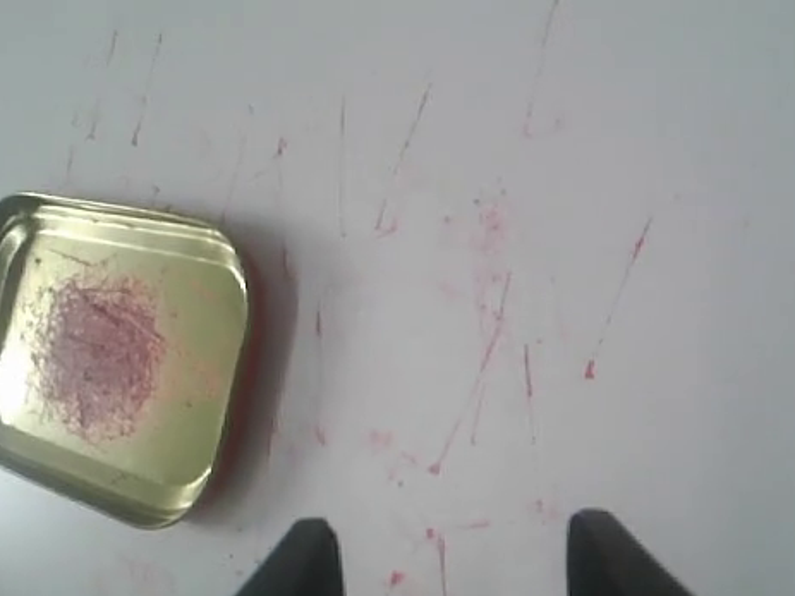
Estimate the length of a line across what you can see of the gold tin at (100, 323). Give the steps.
Actual span ≈ 8.6 cm
Endpoints: (54, 490), (133, 209)
Apparent span = √((133 − 54)² + (490 − 209)²) = 292 px
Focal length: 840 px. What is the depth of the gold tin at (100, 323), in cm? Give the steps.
Depth = focal length × actual span / apparent span = 840 × 8.6 / 292 = 24.7 cm
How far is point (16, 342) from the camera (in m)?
0.273
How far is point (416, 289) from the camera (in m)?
0.206
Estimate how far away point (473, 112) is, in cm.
20.5
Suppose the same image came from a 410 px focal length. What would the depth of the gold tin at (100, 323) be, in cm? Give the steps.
Depth = focal length × actual span / apparent span = 410 × 8.6 / 292 = 12.1 cm
